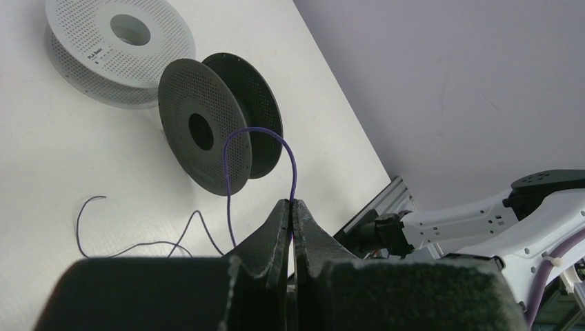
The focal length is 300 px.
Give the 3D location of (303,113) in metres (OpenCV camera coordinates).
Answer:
(0.018, -0.136, 0.734)

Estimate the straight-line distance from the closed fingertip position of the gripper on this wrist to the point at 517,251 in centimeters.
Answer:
29.0

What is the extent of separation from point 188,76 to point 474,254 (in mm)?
395

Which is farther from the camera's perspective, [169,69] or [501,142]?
[501,142]

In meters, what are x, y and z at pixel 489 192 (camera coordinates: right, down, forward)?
(0.495, 0.059, 0.761)

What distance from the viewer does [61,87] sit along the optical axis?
0.419 metres

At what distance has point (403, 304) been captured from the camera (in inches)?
1.19

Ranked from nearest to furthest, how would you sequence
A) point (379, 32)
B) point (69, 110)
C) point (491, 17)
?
point (69, 110) → point (491, 17) → point (379, 32)

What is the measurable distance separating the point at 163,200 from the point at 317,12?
0.713m

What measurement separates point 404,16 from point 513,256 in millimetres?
645

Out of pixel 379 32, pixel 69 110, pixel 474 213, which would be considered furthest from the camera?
pixel 379 32

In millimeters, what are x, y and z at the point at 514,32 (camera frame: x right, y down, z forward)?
(462, -288, 624)

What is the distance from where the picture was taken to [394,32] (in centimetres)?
76.8

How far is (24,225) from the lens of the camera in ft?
1.136

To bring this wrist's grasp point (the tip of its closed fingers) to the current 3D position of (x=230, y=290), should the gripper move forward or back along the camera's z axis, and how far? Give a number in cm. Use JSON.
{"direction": "back", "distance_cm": 11.7}

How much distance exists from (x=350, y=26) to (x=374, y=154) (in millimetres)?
369

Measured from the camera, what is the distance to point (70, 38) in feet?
1.256

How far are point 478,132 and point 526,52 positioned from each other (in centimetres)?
19.3

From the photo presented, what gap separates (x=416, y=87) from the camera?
0.781 meters

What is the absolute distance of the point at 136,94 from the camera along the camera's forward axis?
48.1cm

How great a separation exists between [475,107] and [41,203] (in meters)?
0.846

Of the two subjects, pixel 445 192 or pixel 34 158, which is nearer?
pixel 34 158

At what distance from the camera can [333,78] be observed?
0.873 m

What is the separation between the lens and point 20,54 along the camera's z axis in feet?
1.316

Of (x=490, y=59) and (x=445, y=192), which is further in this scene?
(x=445, y=192)

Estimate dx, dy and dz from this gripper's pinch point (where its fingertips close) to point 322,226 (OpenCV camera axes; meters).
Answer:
(0.058, 0.106, 0.499)

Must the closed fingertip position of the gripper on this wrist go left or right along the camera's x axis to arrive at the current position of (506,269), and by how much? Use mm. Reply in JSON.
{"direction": "right", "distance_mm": 213}
